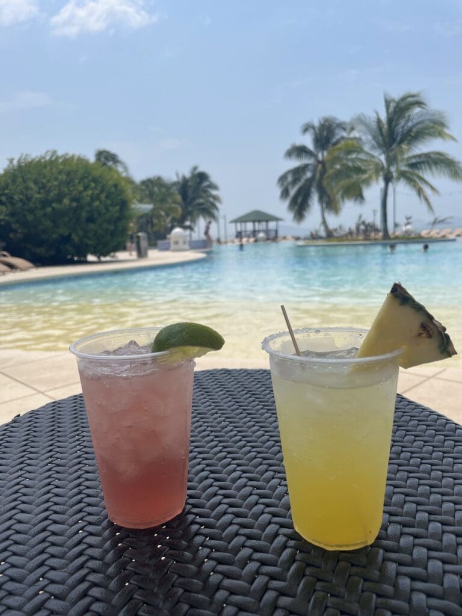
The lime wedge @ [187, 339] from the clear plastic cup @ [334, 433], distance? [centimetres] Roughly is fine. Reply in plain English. The direct distance between the lime wedge @ [187, 339] and the clear plastic cup @ [334, 433] works out to 11 centimetres.
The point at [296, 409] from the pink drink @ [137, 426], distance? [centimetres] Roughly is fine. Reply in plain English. The direct distance between the point at [296, 409] and the pink drink @ [137, 426] works out to 10 centimetres.
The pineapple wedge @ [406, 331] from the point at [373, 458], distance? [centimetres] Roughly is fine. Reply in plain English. The direct distance between the pineapple wedge @ [406, 331] and the point at [373, 458] works out to 8 centimetres.
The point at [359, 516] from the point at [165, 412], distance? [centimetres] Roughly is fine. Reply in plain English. The direct distance between the point at [359, 516] and the point at [165, 412] works out to 14 centimetres.
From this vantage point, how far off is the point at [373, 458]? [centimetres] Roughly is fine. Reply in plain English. The point at [373, 458] sits 41 centimetres from the camera.
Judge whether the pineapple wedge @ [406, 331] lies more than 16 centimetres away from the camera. Yes.
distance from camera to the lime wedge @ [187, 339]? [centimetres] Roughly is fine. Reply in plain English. In this image, the depth of the lime wedge @ [187, 339] is roughly 41 centimetres.
